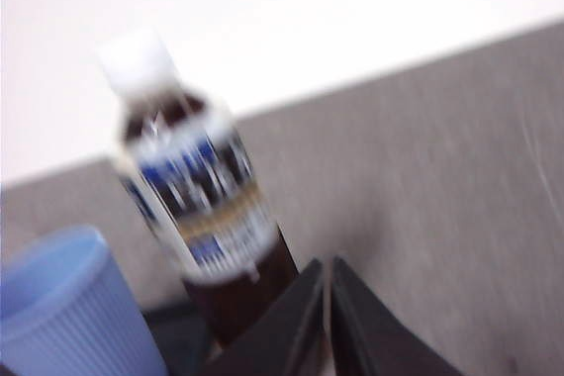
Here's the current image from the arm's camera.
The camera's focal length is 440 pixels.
1. Along the approach axis, how far is the dark bottle at 199,208 ahead of the jaws?
8.8 cm.
2. Measure the sideways offset of the dark bottle at 199,208 from the jaws.
6.1 cm to the left.
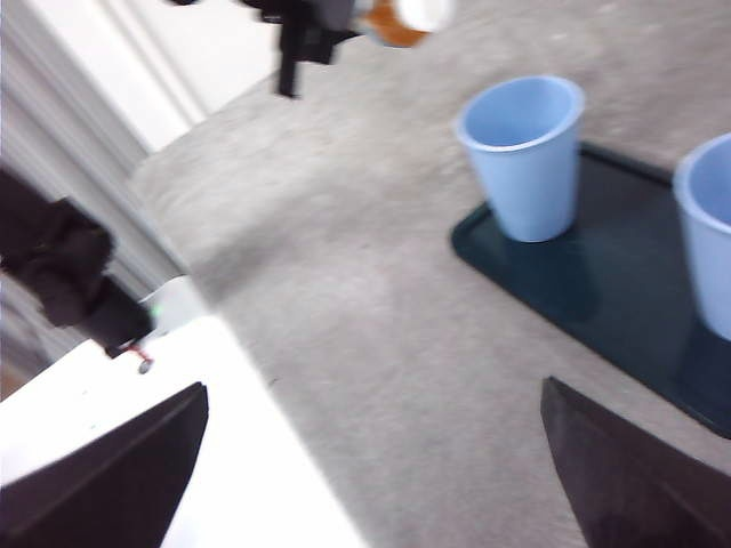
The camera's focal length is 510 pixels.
3. Along the approach axis, how far is the cups ahead of the jaws?
24.4 cm.
4. Measure the sideways offset of the cups from the jaws.
10.0 cm to the right.
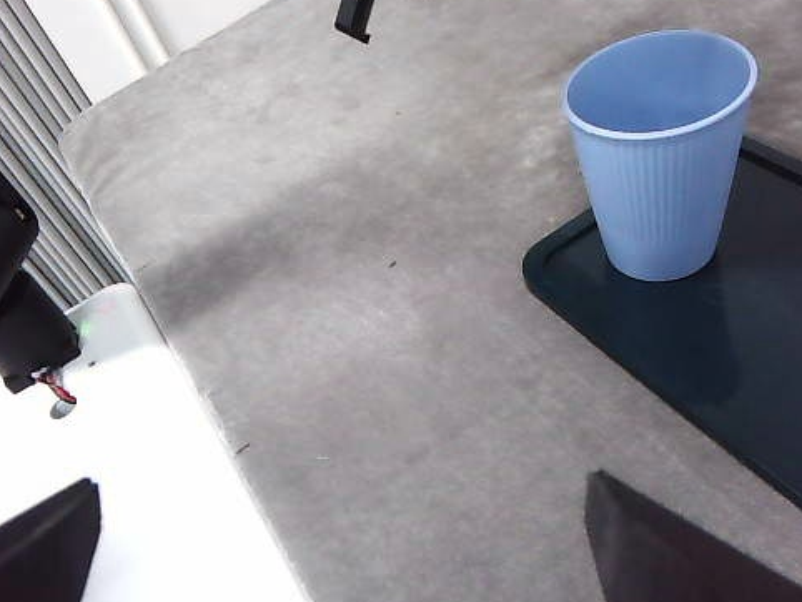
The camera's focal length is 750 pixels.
5. Along the approach axis, how far is the white platform at 130,556 ahead of the jaws?
23.2 cm.
6. Measure the sideways offset of the tray at 779,340 from the jaws.
20.9 cm to the right.
